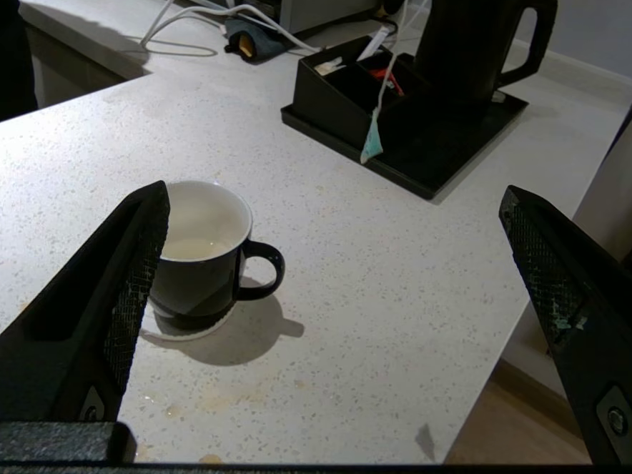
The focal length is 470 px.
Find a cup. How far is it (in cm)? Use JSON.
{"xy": [205, 259], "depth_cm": 31.0}
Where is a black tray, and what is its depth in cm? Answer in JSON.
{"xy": [412, 166], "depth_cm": 58.4}
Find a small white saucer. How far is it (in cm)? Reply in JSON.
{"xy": [183, 327], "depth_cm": 36.8}
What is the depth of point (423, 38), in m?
0.678
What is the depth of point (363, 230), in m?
0.495
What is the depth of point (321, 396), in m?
0.350
